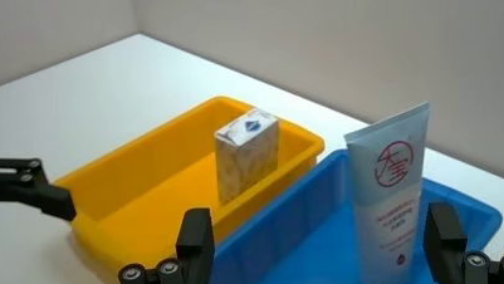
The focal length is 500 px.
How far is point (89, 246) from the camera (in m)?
0.448
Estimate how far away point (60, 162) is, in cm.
66.2
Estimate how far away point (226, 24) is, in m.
0.782
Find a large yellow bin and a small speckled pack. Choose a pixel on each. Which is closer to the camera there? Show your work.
Large yellow bin: at (131, 195), depth: about 56.4 cm
Small speckled pack: at (245, 145), depth: about 47.5 cm
Comparison: 47.5 < 56.4
Answer: small speckled pack
